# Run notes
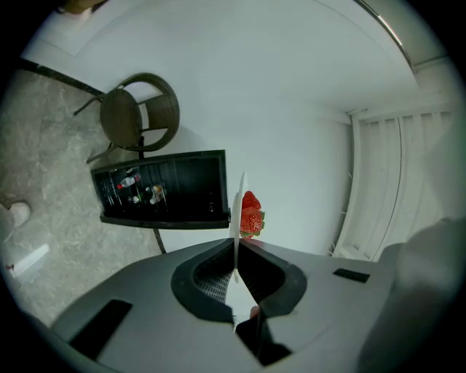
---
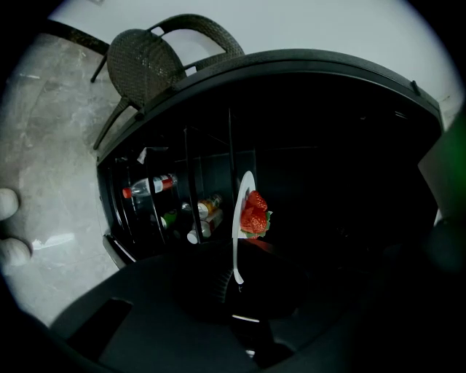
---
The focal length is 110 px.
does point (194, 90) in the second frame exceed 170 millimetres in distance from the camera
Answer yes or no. No.
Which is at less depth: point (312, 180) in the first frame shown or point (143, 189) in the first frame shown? Point (143, 189) in the first frame shown is nearer.
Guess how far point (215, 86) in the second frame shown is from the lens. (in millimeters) 82 millimetres.
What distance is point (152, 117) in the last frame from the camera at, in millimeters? Roughly 114 millimetres from the viewpoint.
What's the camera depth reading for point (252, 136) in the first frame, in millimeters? Looks like 1008 millimetres.
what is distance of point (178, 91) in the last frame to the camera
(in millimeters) Close to 95 millimetres.
